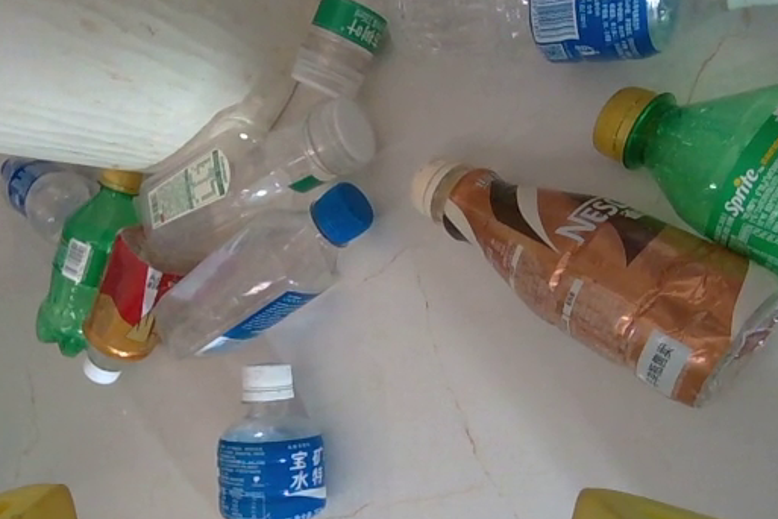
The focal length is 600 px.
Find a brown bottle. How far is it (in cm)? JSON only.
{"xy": [657, 298], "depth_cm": 20.8}
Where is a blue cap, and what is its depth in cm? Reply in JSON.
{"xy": [343, 211], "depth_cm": 32.1}
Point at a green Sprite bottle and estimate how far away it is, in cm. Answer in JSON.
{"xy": [724, 157], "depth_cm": 20.4}
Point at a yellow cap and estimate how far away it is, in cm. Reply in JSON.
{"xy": [619, 113], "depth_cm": 24.2}
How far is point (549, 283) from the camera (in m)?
0.236
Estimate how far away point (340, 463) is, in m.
0.366
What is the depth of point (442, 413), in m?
0.325
